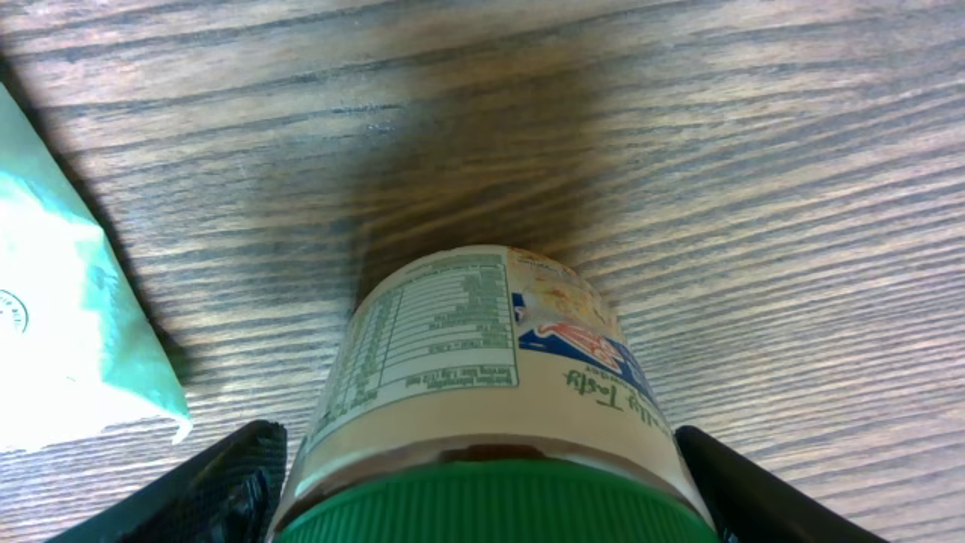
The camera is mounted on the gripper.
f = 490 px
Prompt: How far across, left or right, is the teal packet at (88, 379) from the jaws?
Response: Probably 8.0 cm left.

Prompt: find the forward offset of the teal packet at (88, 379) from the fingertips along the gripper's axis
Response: 0.9 cm along the approach axis.

